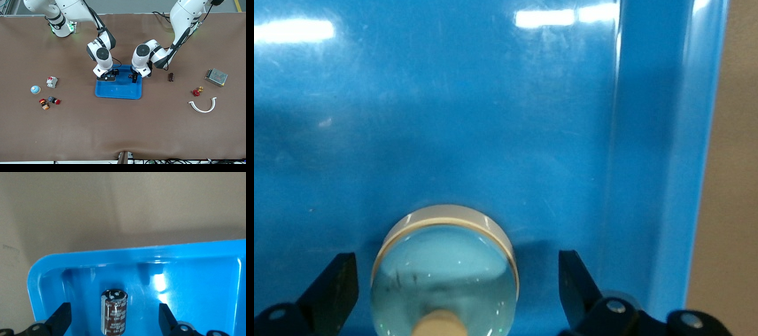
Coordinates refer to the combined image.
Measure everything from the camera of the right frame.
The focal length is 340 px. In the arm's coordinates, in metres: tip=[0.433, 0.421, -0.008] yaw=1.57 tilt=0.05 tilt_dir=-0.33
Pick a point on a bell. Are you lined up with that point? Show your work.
Bell: at (445, 282)
Going straight down, the gripper lands at: (457, 257)
Error right in the picture ≈ -0.002 m
Error up in the picture ≈ 0.011 m (as if seen from straight overhead; perspective puts the point's pixel below the landing spot)
Picture right, in the arm's axes = (cos(yaw), sin(yaw)) = (cos(1.57), sin(1.57)) = (0.001, 1.000)
Picture up, in the arm's axes = (-sin(yaw), cos(yaw)) = (-1.000, 0.001)
Move = error right * picture right + error up * picture up = -0.002 * (0.001, 1.000) + 0.011 * (-1.000, 0.001) = (-0.011, -0.002) m
Target = tip + move = (0.433, 0.421) + (-0.011, -0.002) = (0.422, 0.419) m
Length of the move = sqrt((-0.011)^2 + (-0.002)^2) = 0.011 m
Lined up (within 0.02 m)? 0.011 < 0.02, so yes
